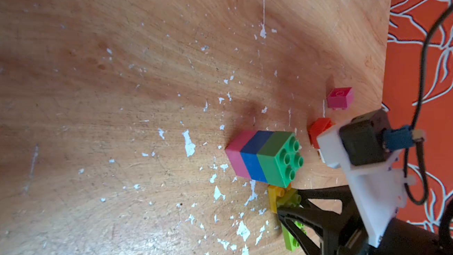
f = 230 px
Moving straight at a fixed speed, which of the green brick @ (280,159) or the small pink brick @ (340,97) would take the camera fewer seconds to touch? the green brick
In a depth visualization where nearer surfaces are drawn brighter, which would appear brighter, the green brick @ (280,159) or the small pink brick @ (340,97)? the green brick
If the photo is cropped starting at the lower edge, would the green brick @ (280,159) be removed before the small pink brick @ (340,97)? yes
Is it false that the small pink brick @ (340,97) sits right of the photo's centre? no
